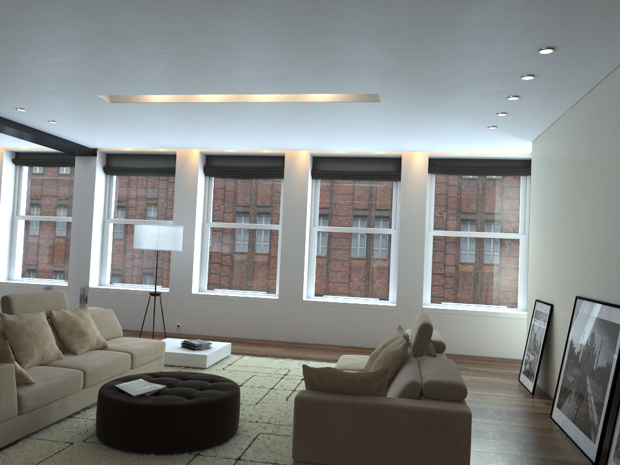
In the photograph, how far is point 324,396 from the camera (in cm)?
314

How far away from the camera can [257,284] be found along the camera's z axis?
8.90 m

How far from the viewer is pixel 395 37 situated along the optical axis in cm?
387

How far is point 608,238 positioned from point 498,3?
2145 mm

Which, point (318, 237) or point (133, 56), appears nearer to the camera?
point (133, 56)

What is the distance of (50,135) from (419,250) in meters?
5.76

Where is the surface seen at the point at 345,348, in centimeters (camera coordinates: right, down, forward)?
(54, 176, 813)

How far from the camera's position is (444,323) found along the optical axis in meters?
8.05

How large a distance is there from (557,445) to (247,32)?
395 centimetres

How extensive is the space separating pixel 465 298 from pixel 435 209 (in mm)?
1463

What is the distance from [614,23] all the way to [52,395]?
4.70 m

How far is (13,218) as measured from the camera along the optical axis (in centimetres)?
972

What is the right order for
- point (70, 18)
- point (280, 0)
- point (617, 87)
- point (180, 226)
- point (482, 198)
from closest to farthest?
point (280, 0)
point (70, 18)
point (617, 87)
point (180, 226)
point (482, 198)

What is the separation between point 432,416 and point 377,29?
2.56 metres

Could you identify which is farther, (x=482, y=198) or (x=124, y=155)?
(x=124, y=155)

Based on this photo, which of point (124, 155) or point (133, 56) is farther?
point (124, 155)

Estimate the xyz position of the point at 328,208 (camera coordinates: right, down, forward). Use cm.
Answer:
(30, -39, 880)

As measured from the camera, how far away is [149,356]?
18.2 feet

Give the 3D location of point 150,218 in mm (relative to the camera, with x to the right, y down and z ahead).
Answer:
(-2770, -247, 9321)

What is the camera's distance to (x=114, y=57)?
4.54 meters

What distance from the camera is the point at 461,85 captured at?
192 inches

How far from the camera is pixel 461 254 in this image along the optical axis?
838cm

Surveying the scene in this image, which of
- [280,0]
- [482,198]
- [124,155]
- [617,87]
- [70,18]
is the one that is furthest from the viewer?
[124,155]
